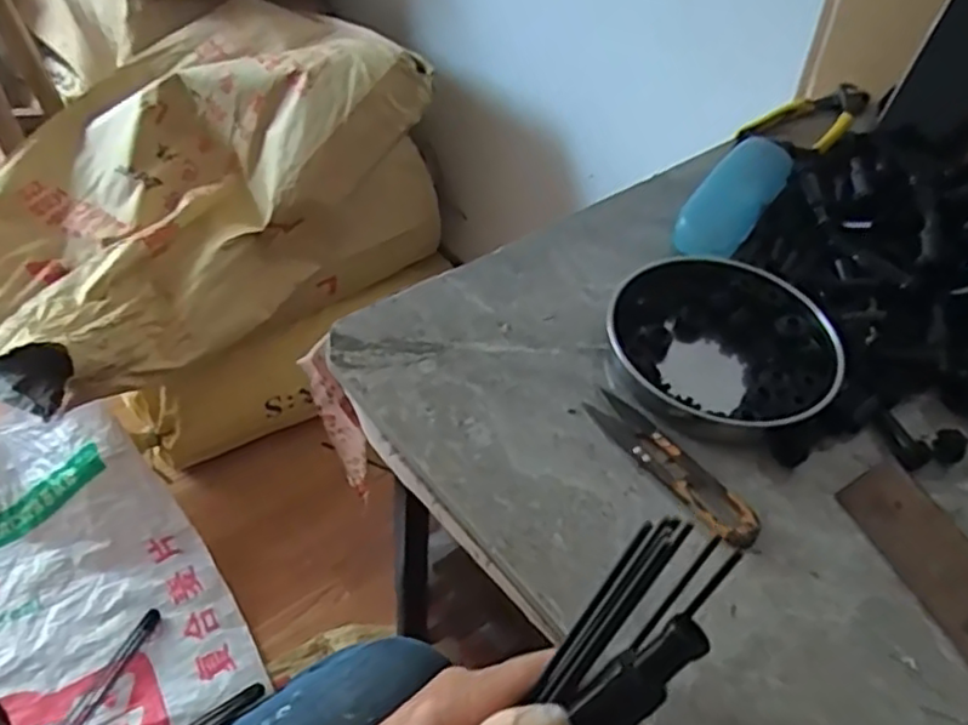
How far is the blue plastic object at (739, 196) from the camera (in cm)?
58.7
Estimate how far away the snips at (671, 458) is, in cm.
42.9
